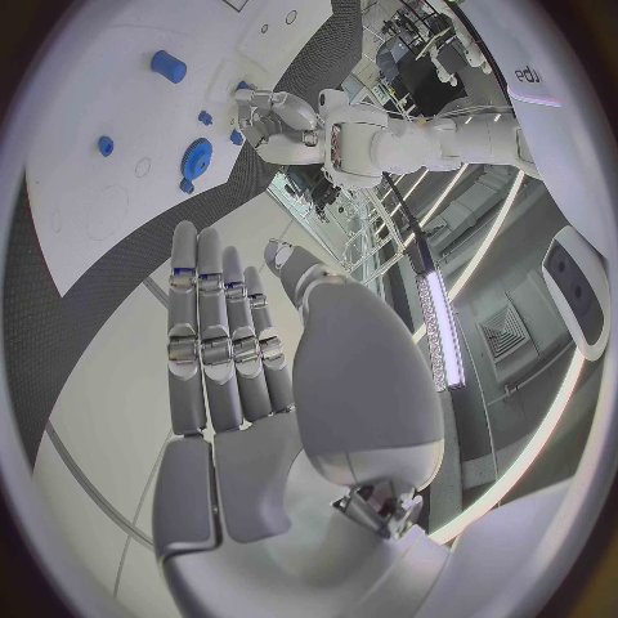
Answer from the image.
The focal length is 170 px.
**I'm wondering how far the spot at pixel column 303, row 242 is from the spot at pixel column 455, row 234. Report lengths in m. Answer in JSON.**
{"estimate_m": 3.06}

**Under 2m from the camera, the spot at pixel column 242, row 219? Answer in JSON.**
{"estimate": true}

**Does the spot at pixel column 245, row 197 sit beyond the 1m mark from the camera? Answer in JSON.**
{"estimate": false}

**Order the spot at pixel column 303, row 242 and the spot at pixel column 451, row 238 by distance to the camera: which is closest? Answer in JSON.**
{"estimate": "spot at pixel column 303, row 242"}

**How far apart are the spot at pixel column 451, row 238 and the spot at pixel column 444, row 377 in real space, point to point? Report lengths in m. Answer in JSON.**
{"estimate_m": 3.29}

